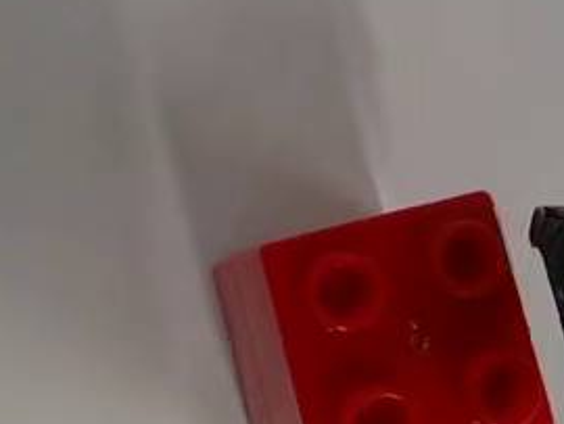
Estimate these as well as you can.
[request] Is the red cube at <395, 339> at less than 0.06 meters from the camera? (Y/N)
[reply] N
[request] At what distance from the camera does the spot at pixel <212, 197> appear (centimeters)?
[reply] Depth: 13.1 centimeters.
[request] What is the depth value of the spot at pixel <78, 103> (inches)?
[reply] Close to 5.0 inches.
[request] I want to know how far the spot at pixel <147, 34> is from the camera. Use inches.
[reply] Close to 5.2 inches.
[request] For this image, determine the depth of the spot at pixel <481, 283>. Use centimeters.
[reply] 10.6 centimeters from the camera.
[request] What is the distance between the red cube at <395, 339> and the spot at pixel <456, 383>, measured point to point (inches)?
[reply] Best guess: 0.4 inches.
